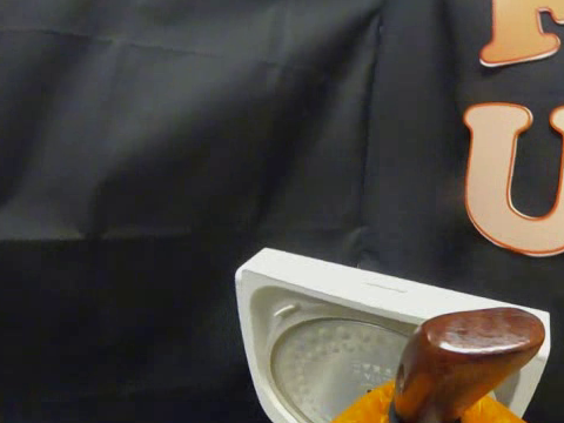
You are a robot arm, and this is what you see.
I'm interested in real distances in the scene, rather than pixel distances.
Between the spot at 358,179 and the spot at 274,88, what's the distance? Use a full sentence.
The spot at 358,179 and the spot at 274,88 sit about 0.35 m from each other.
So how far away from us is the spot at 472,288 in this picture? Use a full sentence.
From the viewpoint of this photo, the spot at 472,288 is 0.64 m away.
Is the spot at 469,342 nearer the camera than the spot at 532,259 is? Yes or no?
yes
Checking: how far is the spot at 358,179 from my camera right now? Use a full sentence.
From the viewpoint of this photo, the spot at 358,179 is 0.91 m away.
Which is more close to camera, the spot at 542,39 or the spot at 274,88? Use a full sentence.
Checking the spot at 542,39 against the spot at 274,88, the one with less depth is the spot at 542,39.
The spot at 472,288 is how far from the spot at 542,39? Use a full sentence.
distance from the spot at 542,39 to the spot at 472,288 is roughly 0.57 m
